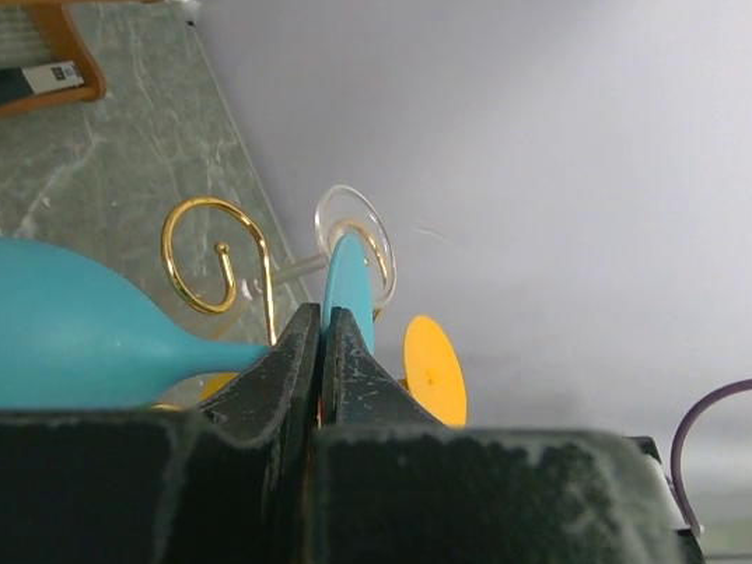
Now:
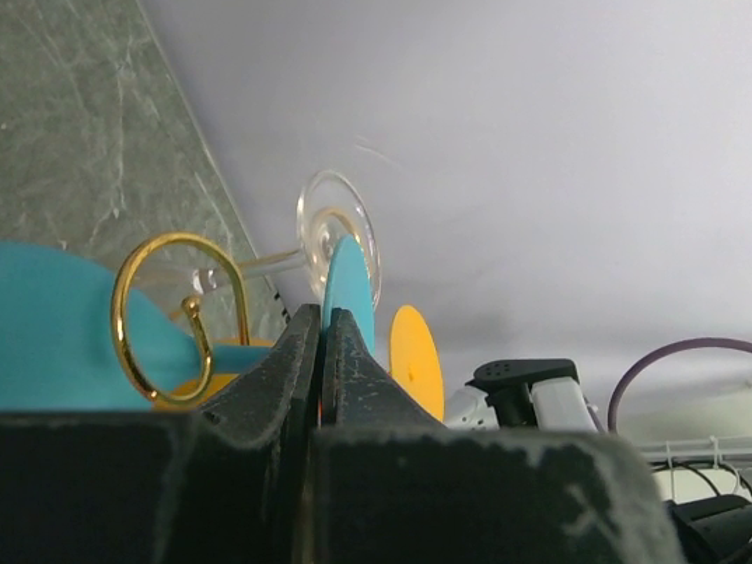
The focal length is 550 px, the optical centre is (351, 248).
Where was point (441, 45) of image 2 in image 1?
[488, 134]
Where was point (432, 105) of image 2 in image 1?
[483, 188]
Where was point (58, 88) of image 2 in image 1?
[158, 177]
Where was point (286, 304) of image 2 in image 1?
hidden
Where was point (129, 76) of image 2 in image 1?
[217, 170]
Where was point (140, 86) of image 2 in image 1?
[226, 179]
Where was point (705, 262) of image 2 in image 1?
out of view
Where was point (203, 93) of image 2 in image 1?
[280, 187]
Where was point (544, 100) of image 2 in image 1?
[589, 177]
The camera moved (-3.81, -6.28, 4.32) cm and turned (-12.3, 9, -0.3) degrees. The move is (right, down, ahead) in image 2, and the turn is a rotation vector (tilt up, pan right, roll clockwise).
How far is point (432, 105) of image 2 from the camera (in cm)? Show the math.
Match in image 1: (483, 188)
Lens distortion: small
With the camera's turn undone = (483, 188) rotated by (12.3, -9, 0.3) degrees = (399, 67)
Shift in y = 67 − 105 = -38 px
Pixels from centre = 67 − 248 = -181 px
Depth = (focal length × move down − pixels from centre × move ahead) ÷ shift = (550 × (-6.28) − (-181) × 4.32) ÷ (-38) = (-3454 − (-781.92)) ÷ (-38) = -2672.08 ÷ (-38) = 70.3 cm
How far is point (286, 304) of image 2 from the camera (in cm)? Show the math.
Match in image 1: hidden, so can't triangulate
Depth by eye ≈ 88.2 cm
